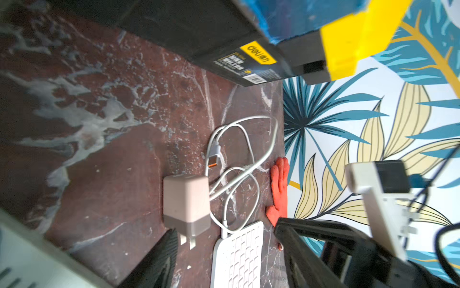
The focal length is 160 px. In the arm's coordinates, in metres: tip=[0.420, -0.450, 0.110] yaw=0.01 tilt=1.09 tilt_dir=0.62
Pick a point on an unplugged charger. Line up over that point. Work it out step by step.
Unplugged charger: pixel (185, 201)
Spot straight below the gripper: (147, 208)
Error right in the picture ~ 0.011 m
Error up in the picture ~ 0.008 m
Picture right, in the arm's axes = (cos(yaw), sin(yaw)) = (cos(0.01), sin(0.01)) = (1.000, 0.010)
Picture up, in the arm's axes = (-sin(yaw), cos(yaw)) = (-0.010, 1.000)
Move = error right * picture right + error up * picture up = 0.011 * (1.000, 0.010) + 0.008 * (-0.010, 1.000) = (0.011, 0.008) m
Goal = tip + move = (0.420, -0.450) + (0.011, 0.008) = (0.431, -0.442) m
Length of the move = sqrt(0.011**2 + 0.008**2) = 0.014 m
Lined up to begin with (within 0.02 m)? 0.014 < 0.02, so yes
